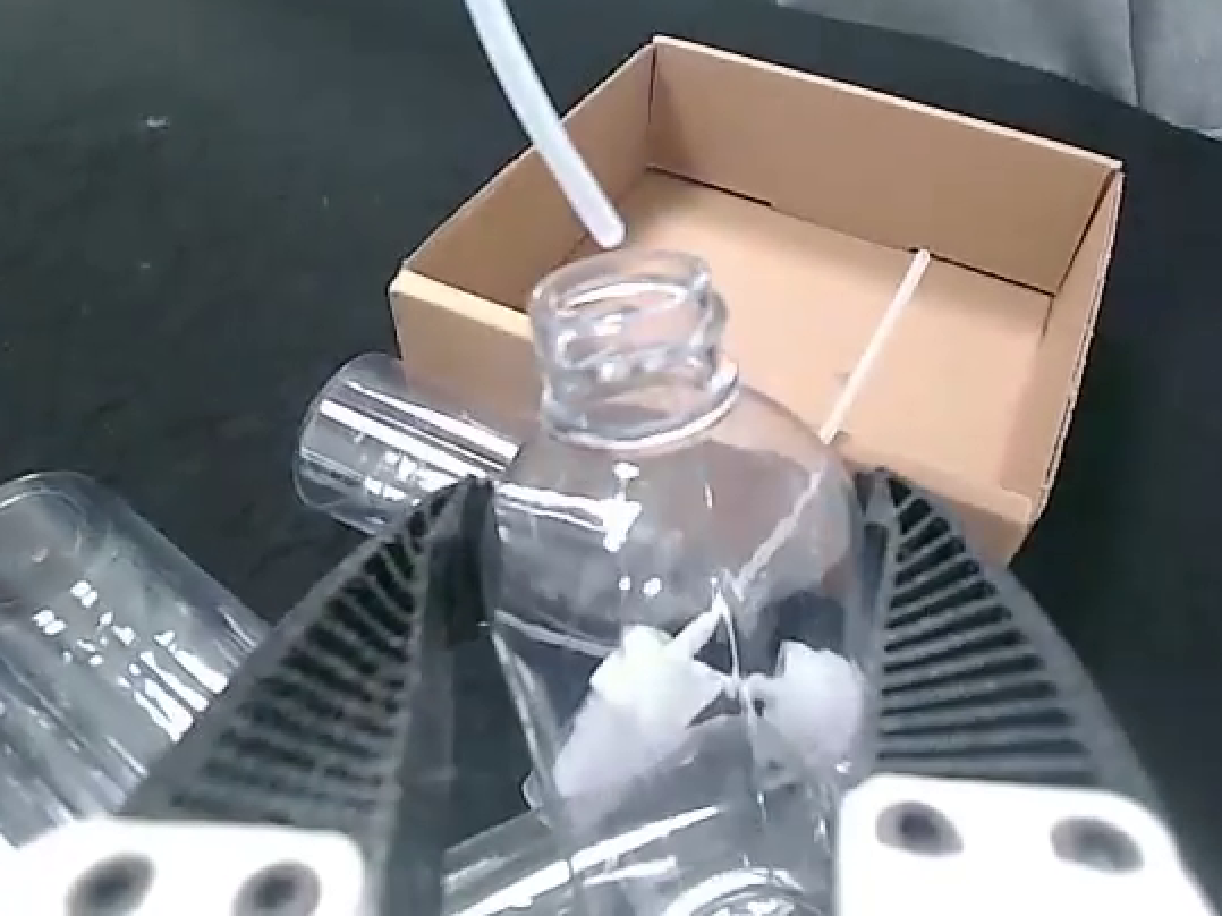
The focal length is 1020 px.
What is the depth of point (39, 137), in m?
0.388
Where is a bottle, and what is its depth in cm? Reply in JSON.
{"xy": [681, 620], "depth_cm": 11.6}
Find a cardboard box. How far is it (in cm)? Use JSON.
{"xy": [803, 180], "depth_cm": 36.0}
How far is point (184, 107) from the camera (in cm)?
40.6
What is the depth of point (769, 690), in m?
0.116
